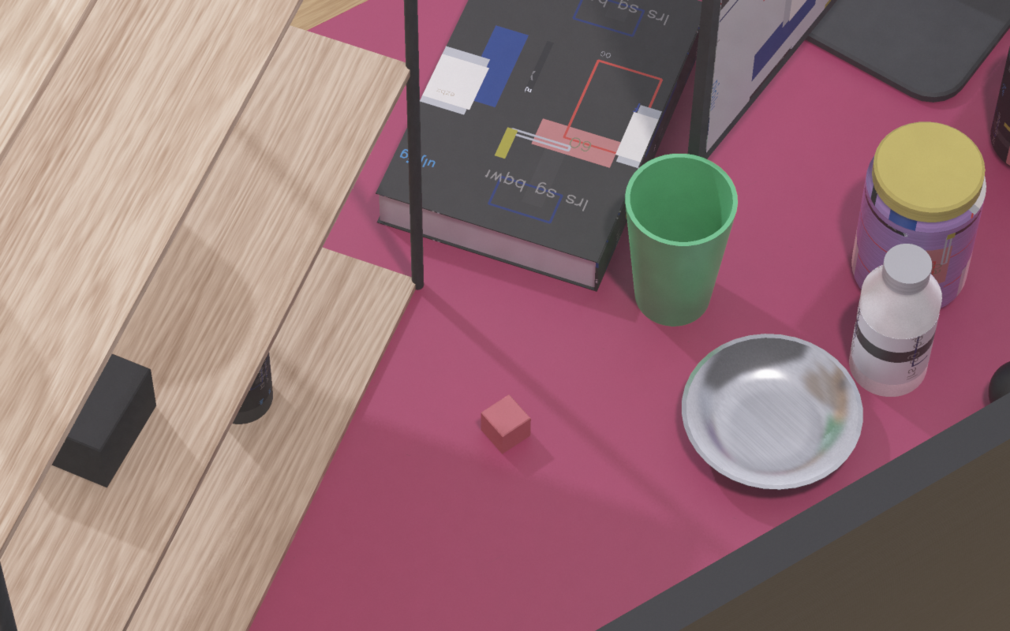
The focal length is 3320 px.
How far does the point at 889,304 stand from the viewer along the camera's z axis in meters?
2.079

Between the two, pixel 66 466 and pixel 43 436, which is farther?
pixel 66 466

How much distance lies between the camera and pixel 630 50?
7.416ft

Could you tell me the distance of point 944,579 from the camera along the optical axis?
64.03 inches

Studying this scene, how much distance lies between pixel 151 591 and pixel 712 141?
458mm

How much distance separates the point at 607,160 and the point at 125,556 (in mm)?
539

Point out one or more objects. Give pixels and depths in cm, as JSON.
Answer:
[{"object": "cube", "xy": [505, 423], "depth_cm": 211.3}, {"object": "bottle", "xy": [895, 323], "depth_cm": 208.3}]

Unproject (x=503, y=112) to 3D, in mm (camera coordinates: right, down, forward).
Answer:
(-1, -137, 2231)

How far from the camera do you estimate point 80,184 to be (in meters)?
1.659

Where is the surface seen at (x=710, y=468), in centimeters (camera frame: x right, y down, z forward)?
(13.2, 9.8, 212.3)

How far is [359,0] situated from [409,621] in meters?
1.456

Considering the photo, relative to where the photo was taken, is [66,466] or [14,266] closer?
[14,266]

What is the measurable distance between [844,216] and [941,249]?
12.4cm

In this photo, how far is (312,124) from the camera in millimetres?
1970

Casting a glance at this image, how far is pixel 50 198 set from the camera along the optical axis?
5.427ft

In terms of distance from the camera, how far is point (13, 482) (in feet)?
5.137

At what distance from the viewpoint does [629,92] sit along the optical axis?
224.1 cm

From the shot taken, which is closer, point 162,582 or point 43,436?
point 43,436
